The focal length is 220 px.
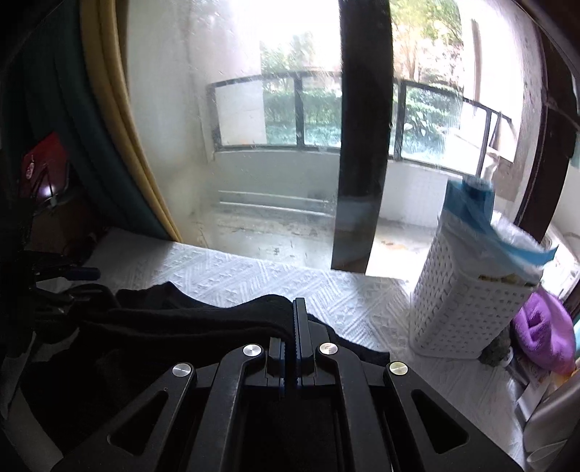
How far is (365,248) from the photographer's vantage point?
1.144 feet

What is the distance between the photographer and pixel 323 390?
0.066 m

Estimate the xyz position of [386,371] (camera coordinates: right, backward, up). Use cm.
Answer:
(3.5, -6.4, -4.3)

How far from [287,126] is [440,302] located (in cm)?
28.0

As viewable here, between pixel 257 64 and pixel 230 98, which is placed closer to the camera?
pixel 257 64

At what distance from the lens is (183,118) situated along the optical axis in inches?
11.31

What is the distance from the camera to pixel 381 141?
240mm

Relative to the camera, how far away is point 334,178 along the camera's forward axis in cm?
31.1

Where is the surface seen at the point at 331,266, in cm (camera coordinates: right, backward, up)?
(8.1, -40.3, -3.4)

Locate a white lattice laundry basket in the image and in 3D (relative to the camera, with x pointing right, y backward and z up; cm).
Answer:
(463, 309), at (14.2, -13.3, -4.9)

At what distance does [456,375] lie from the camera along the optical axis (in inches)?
6.04

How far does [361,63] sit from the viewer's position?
0.184 m

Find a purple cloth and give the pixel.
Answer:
(544, 326)

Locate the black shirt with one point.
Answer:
(181, 326)

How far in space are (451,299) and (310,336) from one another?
12.6cm

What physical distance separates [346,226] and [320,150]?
123 millimetres

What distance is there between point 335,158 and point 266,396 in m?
0.295

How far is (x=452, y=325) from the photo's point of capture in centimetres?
14.6

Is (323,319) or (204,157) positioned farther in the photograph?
(204,157)

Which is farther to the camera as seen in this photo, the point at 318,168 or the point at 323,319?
the point at 318,168
